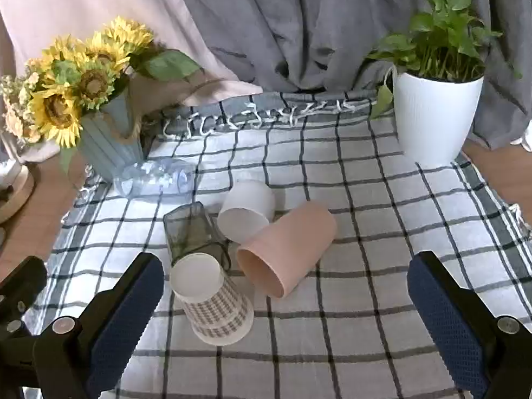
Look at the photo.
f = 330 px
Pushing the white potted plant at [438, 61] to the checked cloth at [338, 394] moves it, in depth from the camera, closer
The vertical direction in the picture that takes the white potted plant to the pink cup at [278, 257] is down.
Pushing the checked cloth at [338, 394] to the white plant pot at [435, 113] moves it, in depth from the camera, farther
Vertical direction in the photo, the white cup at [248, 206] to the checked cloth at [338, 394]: down.
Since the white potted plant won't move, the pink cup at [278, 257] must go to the right in the image to meet it.
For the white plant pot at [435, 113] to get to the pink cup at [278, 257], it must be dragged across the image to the left.
